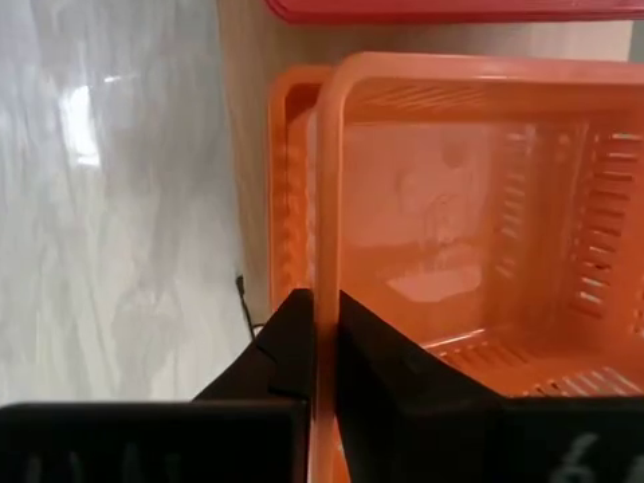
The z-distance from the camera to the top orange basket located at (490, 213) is 0.230 m.
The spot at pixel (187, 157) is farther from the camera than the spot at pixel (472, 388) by 0.155 m.
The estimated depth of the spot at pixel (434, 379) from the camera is 0.067 m.
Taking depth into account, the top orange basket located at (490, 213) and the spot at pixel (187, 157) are 0.158 m apart.
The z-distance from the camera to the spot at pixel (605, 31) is 0.269 m.
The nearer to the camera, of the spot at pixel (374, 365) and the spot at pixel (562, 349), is the spot at pixel (374, 365).
